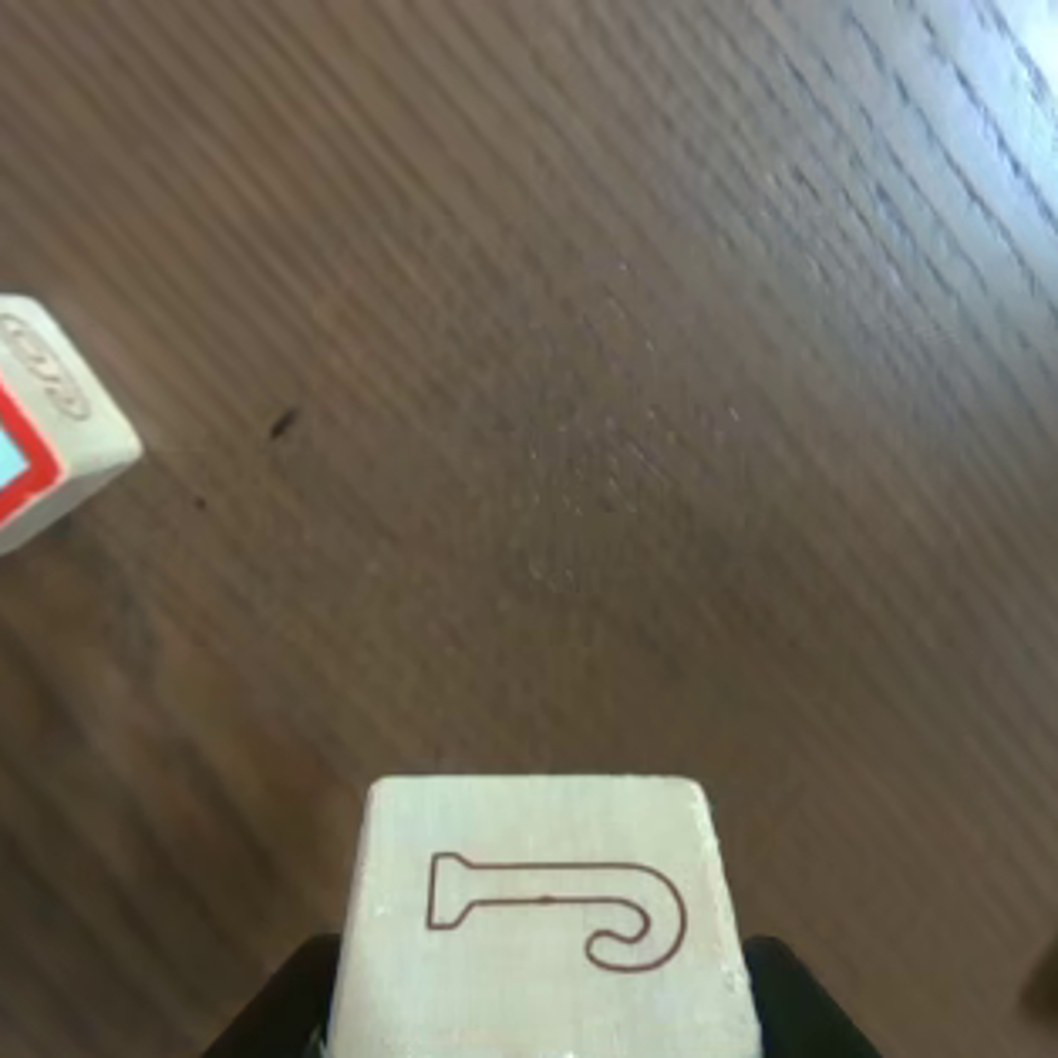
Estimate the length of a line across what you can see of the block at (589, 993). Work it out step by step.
Physical size ≈ 2.9 cm
Endpoints: (335, 993), (749, 993)
Apparent size = 749 - 335 = 414 px
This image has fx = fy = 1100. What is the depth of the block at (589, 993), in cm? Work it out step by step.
Distance = focal length · physical size / apparent size = 1100 · 2.9 / 414 = 7.7 cm
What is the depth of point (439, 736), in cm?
18.5
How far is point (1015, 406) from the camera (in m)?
0.171
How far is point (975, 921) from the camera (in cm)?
19.2
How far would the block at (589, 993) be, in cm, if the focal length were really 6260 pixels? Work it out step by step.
Distance = focal length · physical size / apparent size = 6260 · 2.9 / 414 = 43.9 cm
